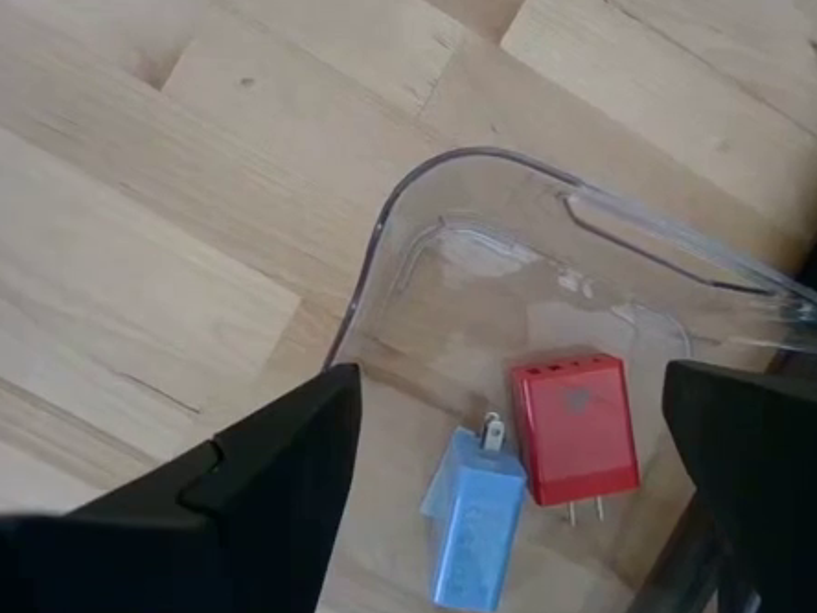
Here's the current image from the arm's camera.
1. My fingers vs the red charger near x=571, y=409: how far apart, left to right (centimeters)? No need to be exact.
Right by 3 centimetres
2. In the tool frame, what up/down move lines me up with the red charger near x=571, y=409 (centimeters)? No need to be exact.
Down by 8 centimetres
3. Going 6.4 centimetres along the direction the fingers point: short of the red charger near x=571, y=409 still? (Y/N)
Y
